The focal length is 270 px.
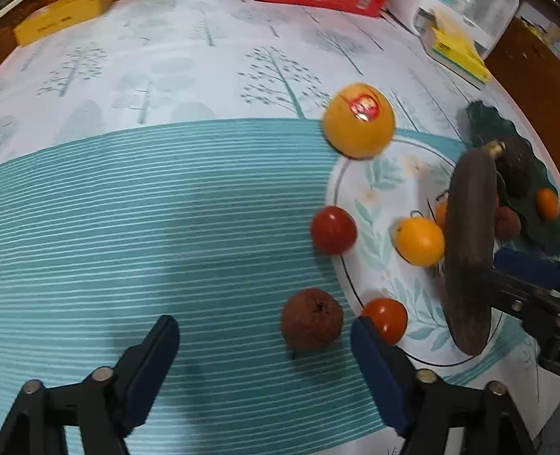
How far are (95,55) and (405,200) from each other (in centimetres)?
36.3

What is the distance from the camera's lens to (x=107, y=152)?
0.165 metres

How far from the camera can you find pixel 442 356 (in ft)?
0.489

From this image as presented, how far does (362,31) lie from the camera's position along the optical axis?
0.351 metres

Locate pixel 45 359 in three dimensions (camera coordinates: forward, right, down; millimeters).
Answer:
(99, -136, 74)

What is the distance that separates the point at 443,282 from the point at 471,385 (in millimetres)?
87

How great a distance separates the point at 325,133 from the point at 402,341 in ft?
0.505

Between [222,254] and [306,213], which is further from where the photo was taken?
[306,213]

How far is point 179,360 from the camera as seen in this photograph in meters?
0.121

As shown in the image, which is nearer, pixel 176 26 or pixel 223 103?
pixel 223 103

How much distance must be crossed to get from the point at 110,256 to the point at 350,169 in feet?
0.572

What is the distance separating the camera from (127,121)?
18.0 centimetres

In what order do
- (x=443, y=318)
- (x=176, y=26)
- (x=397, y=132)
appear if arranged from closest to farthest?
1. (x=443, y=318)
2. (x=397, y=132)
3. (x=176, y=26)

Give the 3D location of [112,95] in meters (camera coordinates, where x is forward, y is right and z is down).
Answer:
(0.191, -0.148, -0.124)

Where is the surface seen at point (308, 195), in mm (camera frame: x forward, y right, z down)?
(179, 19, -21)

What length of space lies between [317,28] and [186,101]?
25.6cm

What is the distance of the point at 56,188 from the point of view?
145mm

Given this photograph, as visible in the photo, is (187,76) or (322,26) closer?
(187,76)

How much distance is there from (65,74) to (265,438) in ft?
1.260

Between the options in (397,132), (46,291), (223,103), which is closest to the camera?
(46,291)

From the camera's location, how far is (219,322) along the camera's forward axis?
13.4 centimetres

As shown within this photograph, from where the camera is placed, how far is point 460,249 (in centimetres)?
13.8

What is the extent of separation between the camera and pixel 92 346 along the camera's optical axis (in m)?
0.112
